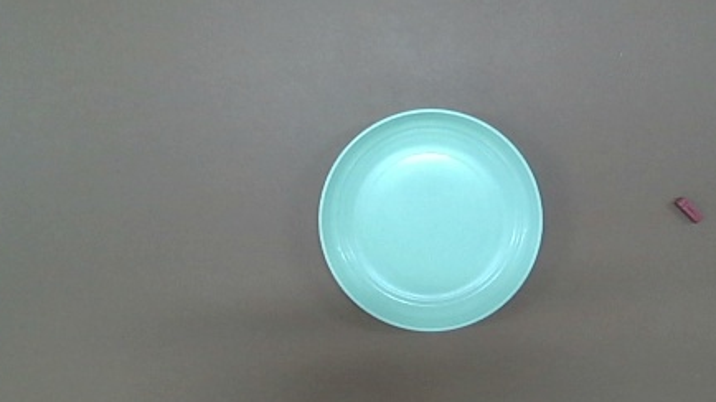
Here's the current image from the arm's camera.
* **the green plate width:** 20 cm
